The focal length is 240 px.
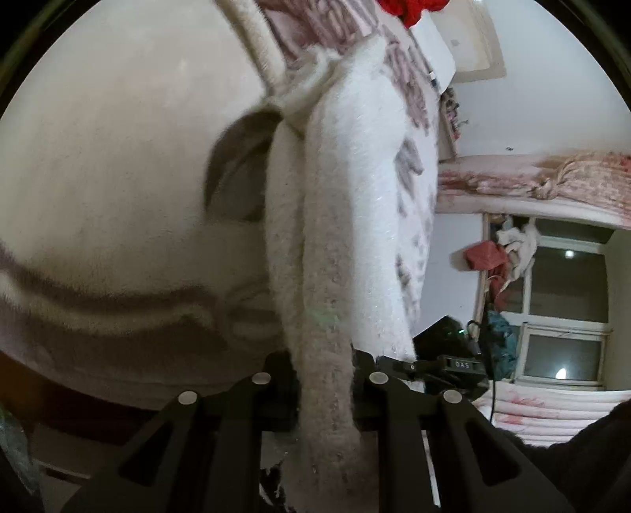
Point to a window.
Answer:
(564, 316)

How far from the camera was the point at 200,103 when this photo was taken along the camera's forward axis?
0.156 m

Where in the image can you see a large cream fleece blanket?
(118, 166)

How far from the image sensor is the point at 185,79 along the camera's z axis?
0.452 ft

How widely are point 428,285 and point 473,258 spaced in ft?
1.186

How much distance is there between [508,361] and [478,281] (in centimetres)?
55.0

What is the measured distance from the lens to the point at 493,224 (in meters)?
1.337

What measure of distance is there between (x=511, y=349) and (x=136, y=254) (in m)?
1.634

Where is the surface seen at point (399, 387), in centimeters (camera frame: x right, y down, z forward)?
(2.8, 4.2, 7.3)

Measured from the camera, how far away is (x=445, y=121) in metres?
1.155

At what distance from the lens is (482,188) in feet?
3.967

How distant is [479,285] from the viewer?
4.201 ft

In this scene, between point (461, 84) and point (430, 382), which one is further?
point (461, 84)

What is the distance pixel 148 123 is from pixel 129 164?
0.120 ft

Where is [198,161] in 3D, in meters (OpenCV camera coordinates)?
(-0.101, -0.087, 0.168)

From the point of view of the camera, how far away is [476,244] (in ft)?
4.346

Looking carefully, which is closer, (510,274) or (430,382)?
(430,382)

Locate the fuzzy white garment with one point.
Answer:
(355,221)

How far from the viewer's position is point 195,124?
0.159 m
